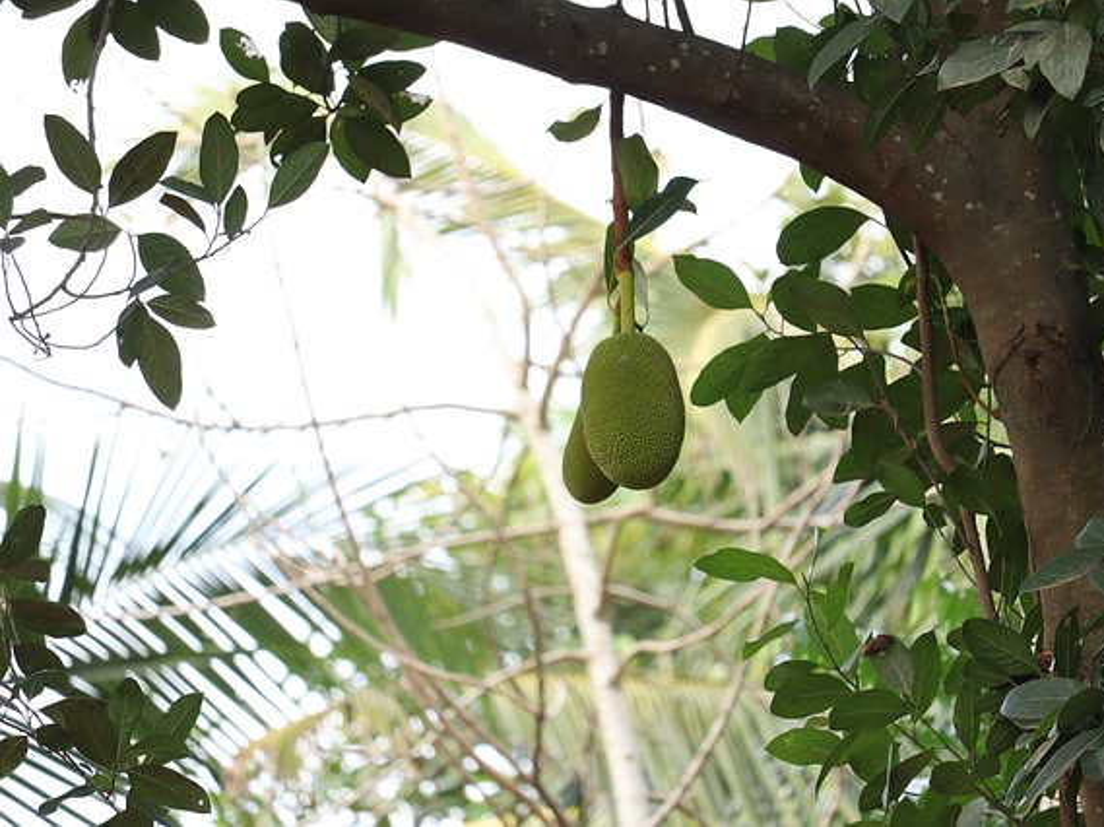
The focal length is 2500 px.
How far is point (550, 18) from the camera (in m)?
2.722
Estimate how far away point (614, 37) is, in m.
2.747
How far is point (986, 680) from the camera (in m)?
2.832
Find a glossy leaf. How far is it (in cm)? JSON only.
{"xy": [744, 565], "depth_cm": 312.8}
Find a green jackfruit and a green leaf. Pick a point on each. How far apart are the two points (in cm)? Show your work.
Green jackfruit: pixel (633, 410), depth ≈ 290.8 cm
Green leaf: pixel (150, 354), depth ≈ 305.0 cm
Offset in the image plane ≈ 59.3 cm
Depth offset = 305.0 − 290.8 = 14.2 cm
Distance = √(offset in the image plane² + depth offset²) = √(59.3² + 14.2²) = 61.0 cm
